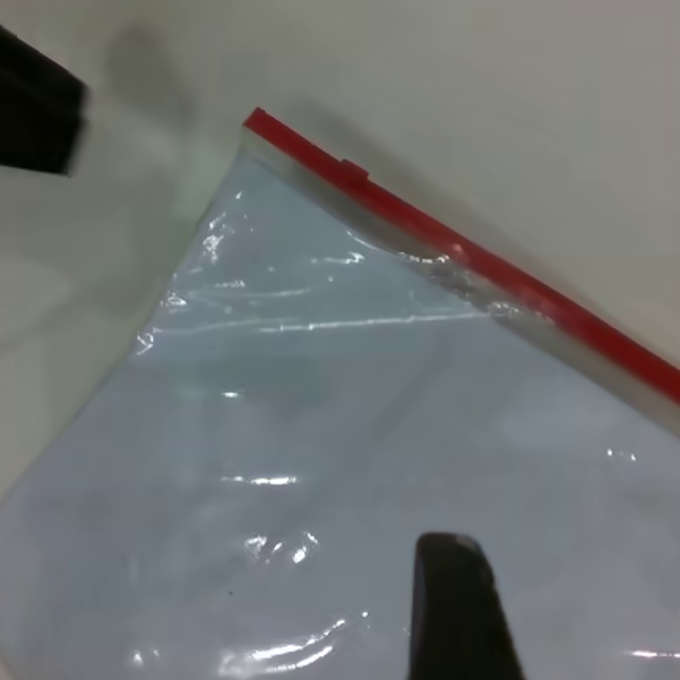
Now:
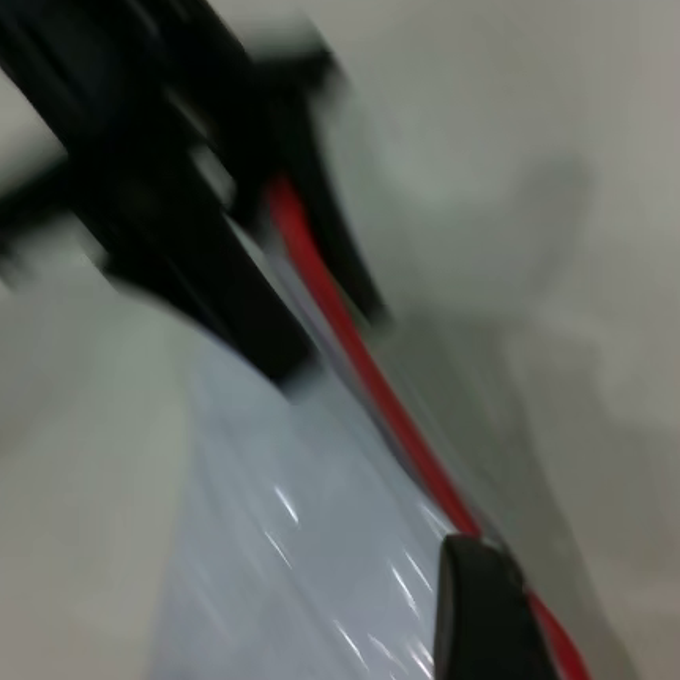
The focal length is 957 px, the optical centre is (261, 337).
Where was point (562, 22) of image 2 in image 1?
out of view
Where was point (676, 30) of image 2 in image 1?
out of view
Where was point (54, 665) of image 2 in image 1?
out of view
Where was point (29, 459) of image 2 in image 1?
out of view
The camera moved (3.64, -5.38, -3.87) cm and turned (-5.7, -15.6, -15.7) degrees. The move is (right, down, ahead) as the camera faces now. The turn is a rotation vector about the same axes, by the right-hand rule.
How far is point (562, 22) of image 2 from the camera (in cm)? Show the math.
Same point in image 1: out of view, so can't triangulate
Depth ≈ 43.7 cm
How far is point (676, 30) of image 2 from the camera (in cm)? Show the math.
Same point in image 1: out of view, so can't triangulate
Depth ≈ 40.5 cm
